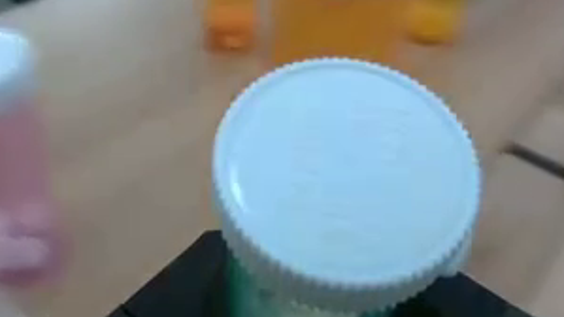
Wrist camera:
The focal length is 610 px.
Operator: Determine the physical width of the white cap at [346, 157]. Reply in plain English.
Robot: Just about 3.1 cm.
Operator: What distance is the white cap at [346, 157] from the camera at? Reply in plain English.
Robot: About 7.3 cm from the camera.
